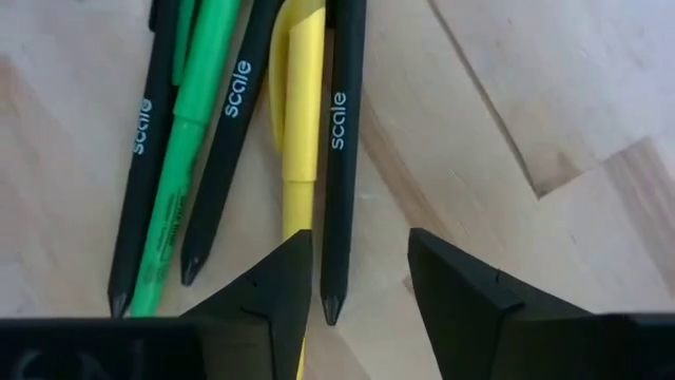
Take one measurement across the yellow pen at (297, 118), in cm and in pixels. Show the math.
True span ≈ 1.6 cm
Opposite edges: (271, 117), (318, 120)
Apparent span = √((318 − 271)² + (120 − 117)²) = 47 px
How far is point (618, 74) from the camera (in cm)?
11.6
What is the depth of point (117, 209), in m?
0.126
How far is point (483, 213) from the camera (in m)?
0.123
